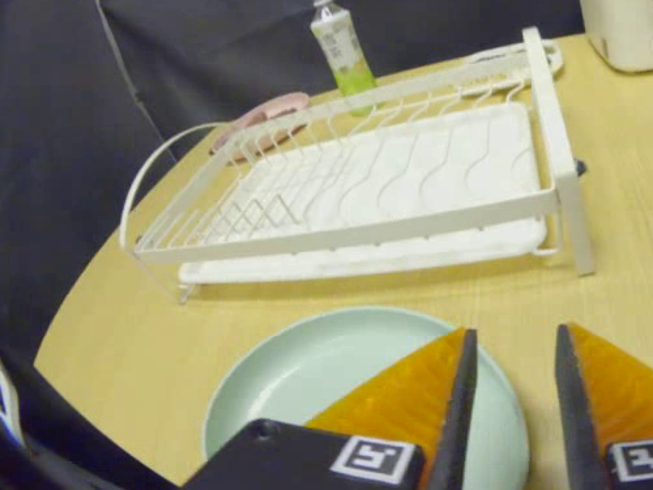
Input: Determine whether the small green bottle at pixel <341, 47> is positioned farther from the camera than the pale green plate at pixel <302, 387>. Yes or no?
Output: Yes
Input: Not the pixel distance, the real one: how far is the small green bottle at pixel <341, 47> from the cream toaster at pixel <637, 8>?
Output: Approximately 40.6 cm
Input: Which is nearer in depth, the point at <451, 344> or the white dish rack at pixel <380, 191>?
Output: The point at <451, 344>
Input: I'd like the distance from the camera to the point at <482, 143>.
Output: Approximately 37.9 cm
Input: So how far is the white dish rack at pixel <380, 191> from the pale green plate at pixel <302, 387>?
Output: Approximately 22.1 cm
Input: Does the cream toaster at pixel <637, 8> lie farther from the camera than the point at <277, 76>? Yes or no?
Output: No
